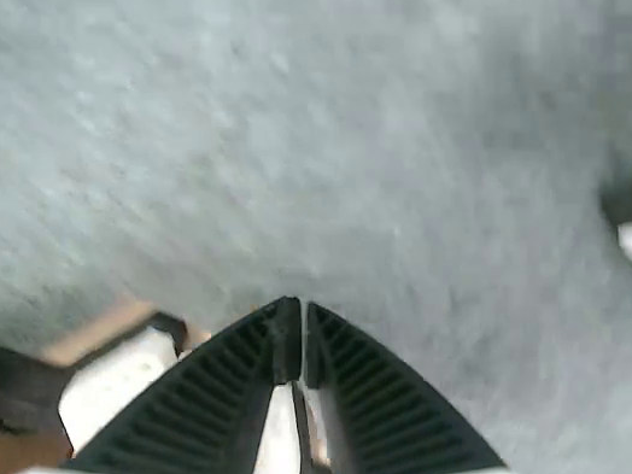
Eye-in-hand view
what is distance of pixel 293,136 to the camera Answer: About 19.1 centimeters.
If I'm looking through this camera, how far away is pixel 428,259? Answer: About 21.0 centimeters.
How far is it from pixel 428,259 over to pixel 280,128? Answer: About 7.6 centimeters.
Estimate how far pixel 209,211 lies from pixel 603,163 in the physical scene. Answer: About 14.3 centimeters.
